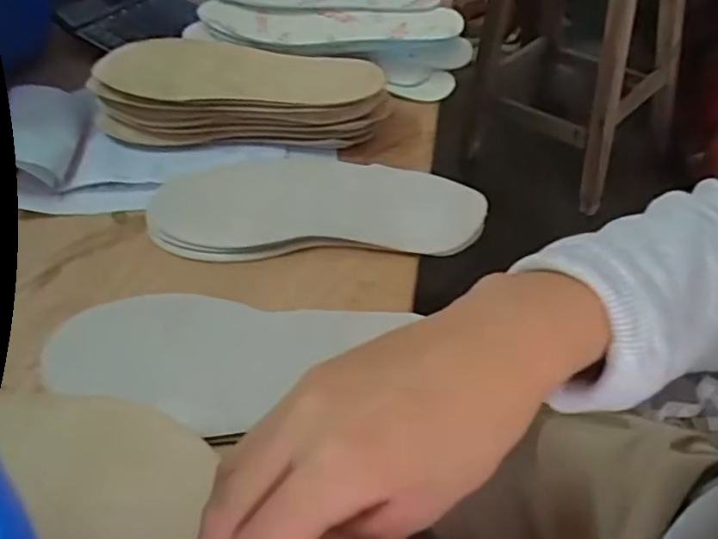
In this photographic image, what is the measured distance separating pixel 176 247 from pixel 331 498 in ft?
0.943

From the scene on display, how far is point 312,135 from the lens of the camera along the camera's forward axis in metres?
0.500

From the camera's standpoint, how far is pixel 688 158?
4.487 feet

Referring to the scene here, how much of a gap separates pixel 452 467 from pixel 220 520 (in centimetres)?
8.0

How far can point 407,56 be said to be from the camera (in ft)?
1.858

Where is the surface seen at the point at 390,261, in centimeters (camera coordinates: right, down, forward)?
(2.1, -0.6, 41.9)

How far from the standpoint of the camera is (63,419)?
30.9 cm

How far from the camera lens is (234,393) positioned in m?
0.344

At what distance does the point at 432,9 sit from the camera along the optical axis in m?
0.568

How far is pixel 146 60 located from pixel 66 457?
1.196 feet

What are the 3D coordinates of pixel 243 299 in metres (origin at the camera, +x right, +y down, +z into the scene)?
(-0.078, 0.020, 0.420)

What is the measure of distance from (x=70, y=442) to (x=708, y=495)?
1.267ft

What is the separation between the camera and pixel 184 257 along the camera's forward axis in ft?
1.434

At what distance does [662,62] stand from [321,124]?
1.153 meters

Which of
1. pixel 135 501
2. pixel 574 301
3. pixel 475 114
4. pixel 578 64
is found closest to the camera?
pixel 574 301

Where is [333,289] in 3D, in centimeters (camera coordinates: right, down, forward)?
(-1.7, 1.4, 41.7)

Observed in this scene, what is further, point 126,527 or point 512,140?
point 512,140

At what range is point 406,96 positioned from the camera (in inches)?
22.13

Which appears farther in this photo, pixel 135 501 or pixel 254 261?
pixel 254 261

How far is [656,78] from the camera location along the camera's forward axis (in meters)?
1.364

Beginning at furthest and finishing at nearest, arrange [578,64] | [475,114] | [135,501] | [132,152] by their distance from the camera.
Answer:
[578,64], [475,114], [132,152], [135,501]

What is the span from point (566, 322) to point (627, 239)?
0.187 ft

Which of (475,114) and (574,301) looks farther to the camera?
(475,114)
